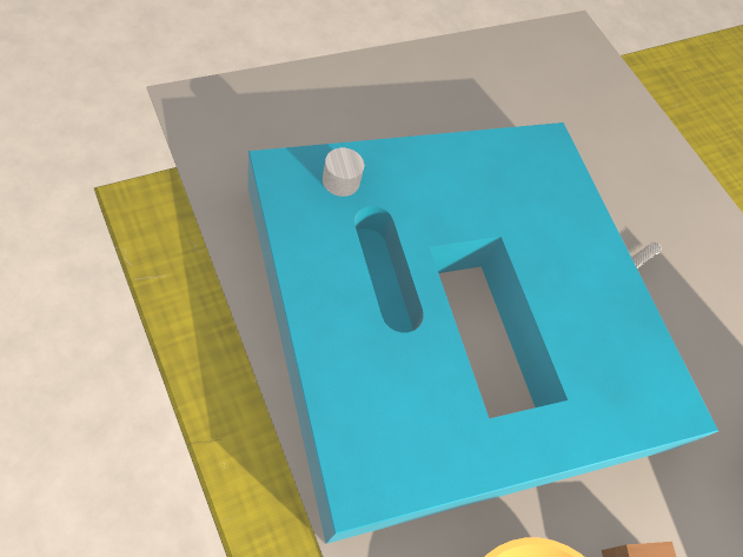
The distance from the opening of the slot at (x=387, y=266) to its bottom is 2.2 cm.
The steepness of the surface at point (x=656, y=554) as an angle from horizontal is 0 degrees.
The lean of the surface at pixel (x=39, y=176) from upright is 90 degrees.
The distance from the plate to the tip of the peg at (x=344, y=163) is 1.6 cm.
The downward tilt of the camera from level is 60 degrees.
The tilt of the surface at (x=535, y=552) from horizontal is 63 degrees.
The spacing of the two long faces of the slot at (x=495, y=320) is 4.3 cm.
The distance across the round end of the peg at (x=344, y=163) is 2.1 cm.
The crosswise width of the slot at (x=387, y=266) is 2.2 cm.
